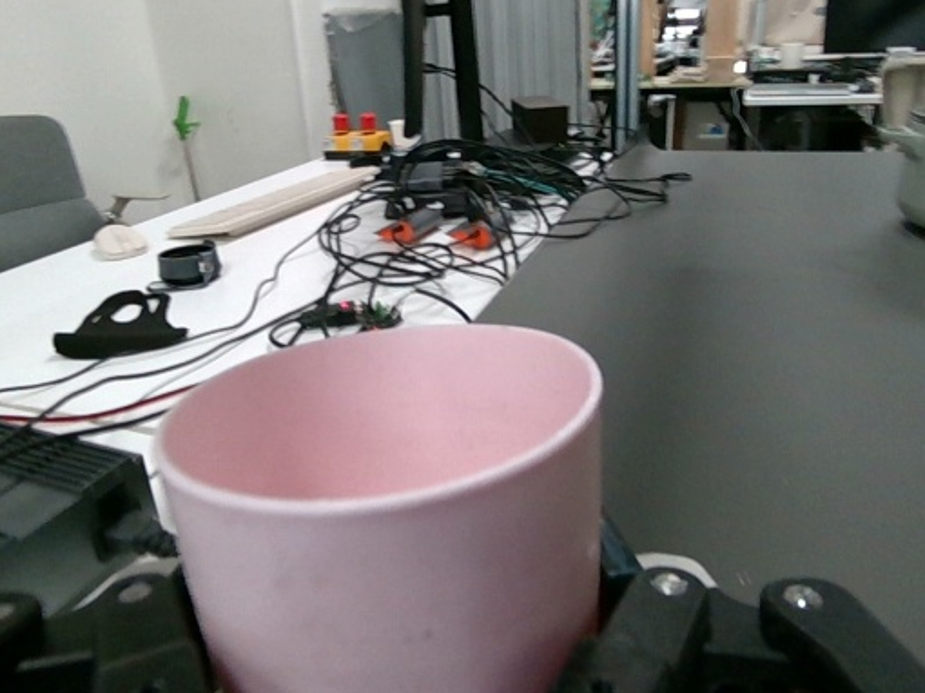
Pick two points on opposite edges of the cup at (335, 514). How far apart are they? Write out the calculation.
Real size ≈ 6.3 cm
Opposite edges: (171, 514), (599, 514)
Apparent size = 599 − 171 = 428 px
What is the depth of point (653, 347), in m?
0.614
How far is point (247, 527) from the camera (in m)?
0.087
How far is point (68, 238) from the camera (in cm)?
192.3
